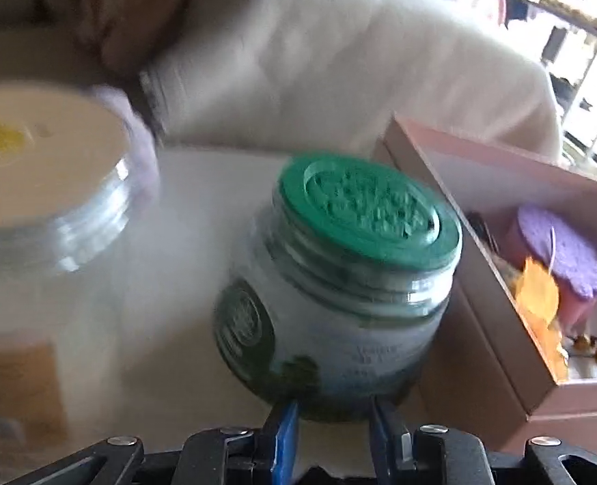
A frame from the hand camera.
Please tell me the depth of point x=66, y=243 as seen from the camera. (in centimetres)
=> 9.9 centimetres.
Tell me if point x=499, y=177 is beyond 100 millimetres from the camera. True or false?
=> True.
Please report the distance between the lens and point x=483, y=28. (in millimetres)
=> 343 millimetres.
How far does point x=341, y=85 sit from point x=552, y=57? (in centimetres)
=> 242.7 centimetres.
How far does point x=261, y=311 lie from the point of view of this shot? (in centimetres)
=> 16.1 centimetres.
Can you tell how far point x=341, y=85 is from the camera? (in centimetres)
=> 31.7 centimetres.
